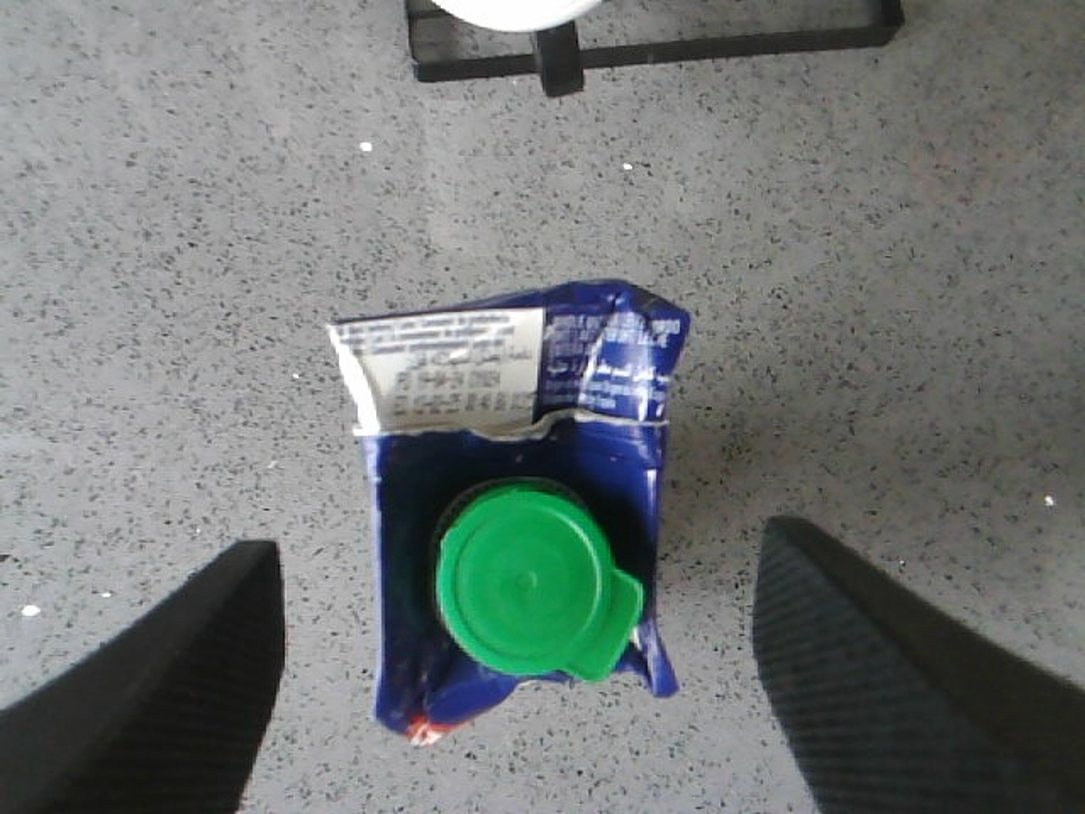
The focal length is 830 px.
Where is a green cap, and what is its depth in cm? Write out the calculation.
Position in the image: (536, 601)
Edges: (441, 540), (631, 630)
Size in the image = sqrt((631 - 441)^2 + (630 - 540)^2) = 210 px
Actual size: about 3.7 cm
Distance = focal length * actual size / size in the image = 830 * 3.7 / 210 = 14.6 cm
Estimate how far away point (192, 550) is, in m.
0.338
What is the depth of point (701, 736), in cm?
33.4
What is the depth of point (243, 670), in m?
0.094
